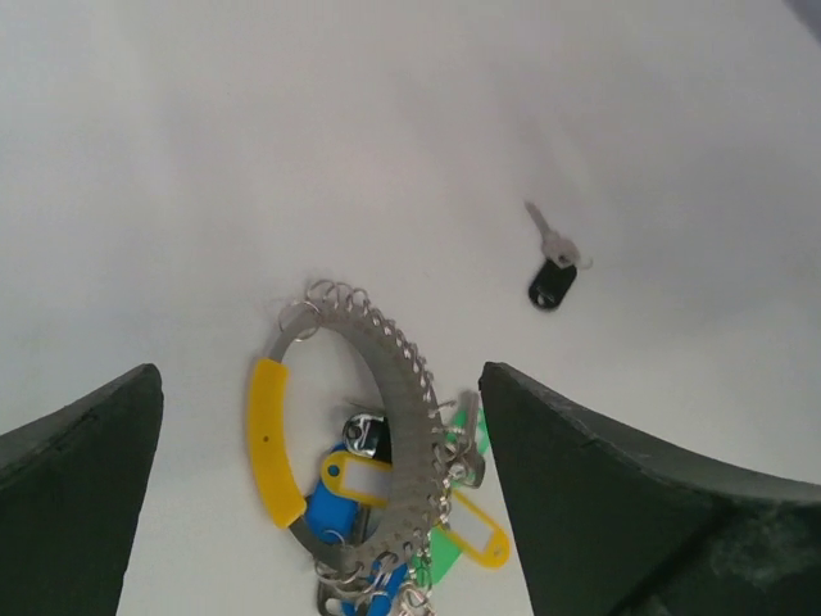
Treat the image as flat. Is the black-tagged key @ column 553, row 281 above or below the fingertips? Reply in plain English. In the image, the black-tagged key @ column 553, row 281 is above the fingertips.
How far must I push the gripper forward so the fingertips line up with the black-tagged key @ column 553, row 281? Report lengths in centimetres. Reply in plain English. Looks like 15.9 cm.
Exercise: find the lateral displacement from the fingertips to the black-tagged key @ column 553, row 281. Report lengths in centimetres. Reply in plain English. Probably 14.7 cm to the right.
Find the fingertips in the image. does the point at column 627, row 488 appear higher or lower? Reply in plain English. In the image, the point at column 627, row 488 appears lower than the fingertips.
